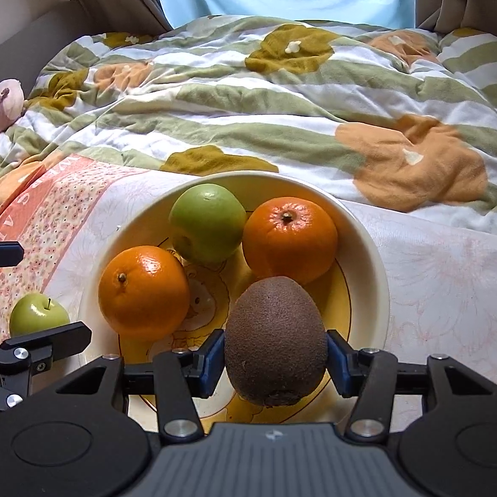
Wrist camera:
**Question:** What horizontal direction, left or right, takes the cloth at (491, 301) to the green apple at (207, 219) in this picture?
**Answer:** Left

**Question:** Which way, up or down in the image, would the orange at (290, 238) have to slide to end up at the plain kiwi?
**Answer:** Down

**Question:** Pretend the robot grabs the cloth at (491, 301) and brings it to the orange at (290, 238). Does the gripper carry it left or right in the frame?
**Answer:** Left

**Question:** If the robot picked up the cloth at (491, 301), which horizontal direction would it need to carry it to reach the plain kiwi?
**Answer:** Left

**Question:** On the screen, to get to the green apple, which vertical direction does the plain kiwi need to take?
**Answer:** Up

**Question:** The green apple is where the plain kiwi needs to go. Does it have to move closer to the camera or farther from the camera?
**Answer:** Farther

